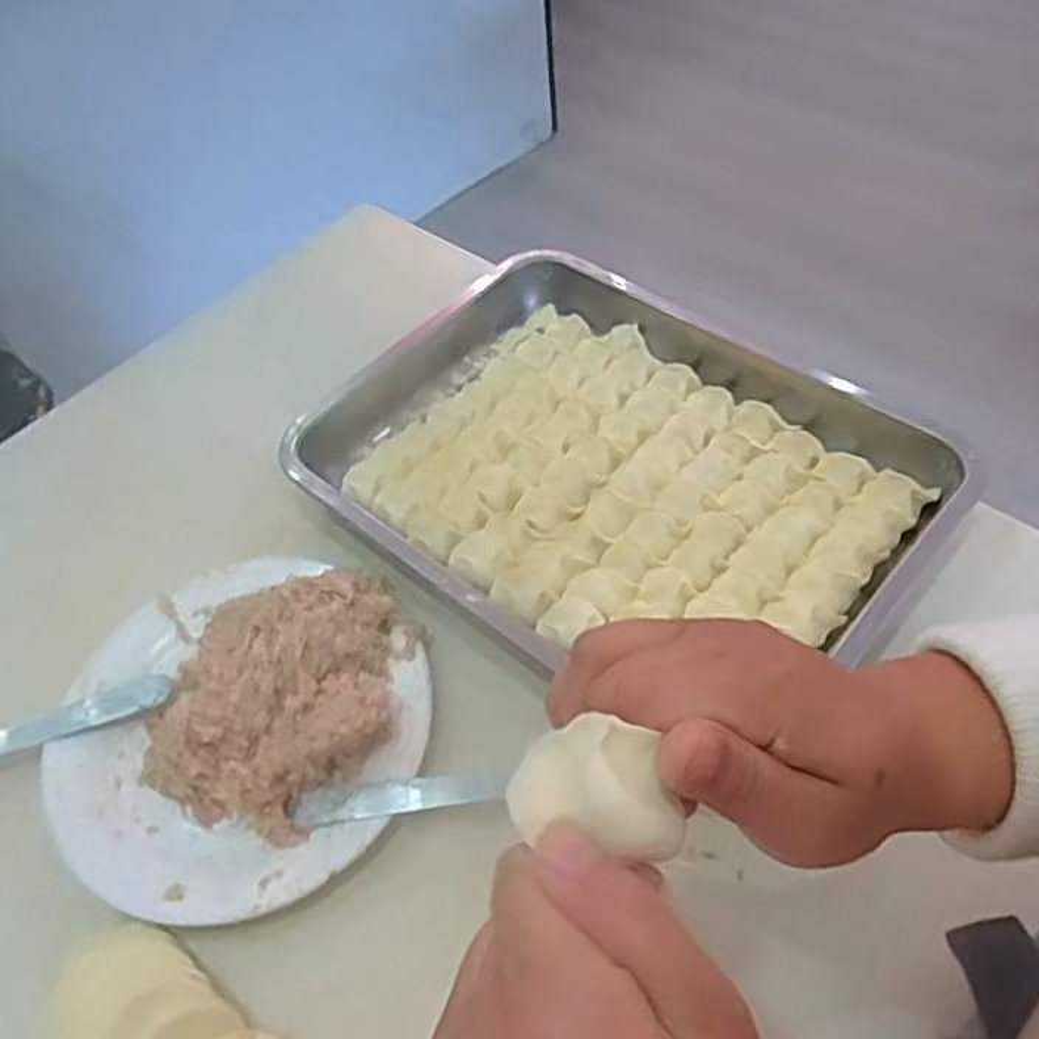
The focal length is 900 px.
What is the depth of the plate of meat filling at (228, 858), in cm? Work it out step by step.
Edge pixels: (41, 750), (425, 750)
Actual span ≈ 22.5 cm
Span in pixels = 425 - 41 = 384 px
Depth = focal length · actual span / span in pixels = 900 · 22.5 / 384 = 52.7 cm
